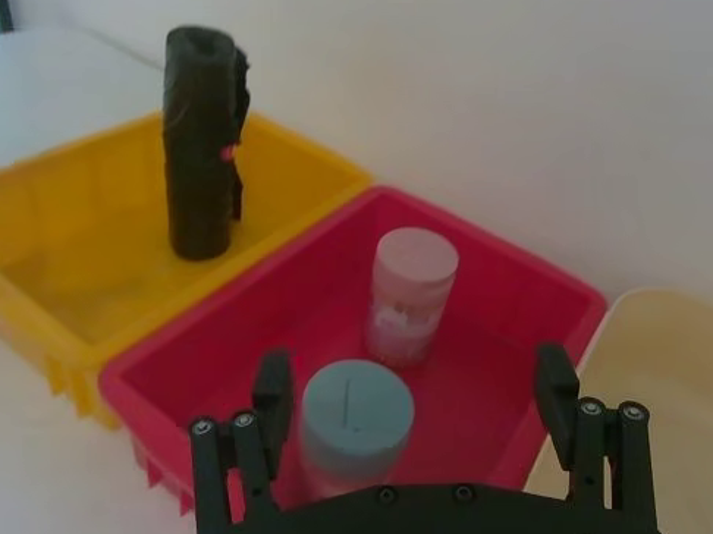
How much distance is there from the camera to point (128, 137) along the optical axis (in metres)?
0.428

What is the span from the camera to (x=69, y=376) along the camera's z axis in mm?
303

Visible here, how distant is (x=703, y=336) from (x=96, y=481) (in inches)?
14.26

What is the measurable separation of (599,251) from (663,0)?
0.184 metres

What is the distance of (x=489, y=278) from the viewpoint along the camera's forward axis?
38.5cm

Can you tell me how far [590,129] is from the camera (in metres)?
0.396

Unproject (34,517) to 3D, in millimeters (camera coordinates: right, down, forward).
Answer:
(-153, 119, 288)

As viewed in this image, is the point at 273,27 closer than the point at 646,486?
No

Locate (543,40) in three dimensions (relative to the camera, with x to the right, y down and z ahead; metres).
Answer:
(0.130, -0.157, 0.385)

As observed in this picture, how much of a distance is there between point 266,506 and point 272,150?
36.1cm

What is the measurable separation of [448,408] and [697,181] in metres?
0.225

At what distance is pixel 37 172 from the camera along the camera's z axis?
15.19 inches

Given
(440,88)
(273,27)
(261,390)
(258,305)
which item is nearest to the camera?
(261,390)

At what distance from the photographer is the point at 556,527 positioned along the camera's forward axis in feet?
0.334

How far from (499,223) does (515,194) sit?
3.1 cm

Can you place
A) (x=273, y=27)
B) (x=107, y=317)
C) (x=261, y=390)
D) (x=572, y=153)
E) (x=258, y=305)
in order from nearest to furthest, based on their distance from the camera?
(x=261, y=390) < (x=258, y=305) < (x=107, y=317) < (x=572, y=153) < (x=273, y=27)

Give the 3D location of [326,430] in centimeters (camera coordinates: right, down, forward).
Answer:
(-1.2, 6.8, 24.3)

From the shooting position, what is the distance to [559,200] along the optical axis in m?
0.436

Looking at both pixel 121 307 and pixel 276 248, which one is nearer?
pixel 276 248

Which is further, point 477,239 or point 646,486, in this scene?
point 477,239

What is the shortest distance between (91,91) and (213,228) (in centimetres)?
28.9

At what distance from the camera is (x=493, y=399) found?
366mm

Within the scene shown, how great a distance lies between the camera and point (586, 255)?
1.456 feet
